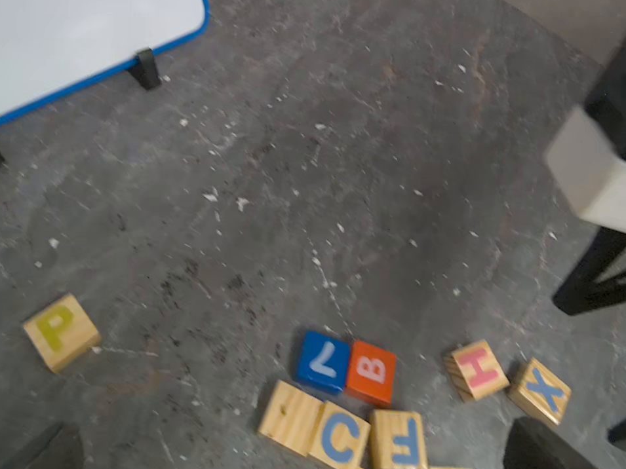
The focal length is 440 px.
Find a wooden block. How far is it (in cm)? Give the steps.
Location: (61, 331)
Endpoints: (46, 308), (78, 356)
Size in the image = sqrt((78 - 46)**2 + (356 - 308)**2) = 58 px
True size ~ 3.4 cm
Depth = focal length * true size / size in the image = 440 * 3.4 / 58 = 25.8 cm
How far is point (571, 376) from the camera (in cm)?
32.2
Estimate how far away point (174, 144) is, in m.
0.363
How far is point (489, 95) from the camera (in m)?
0.487
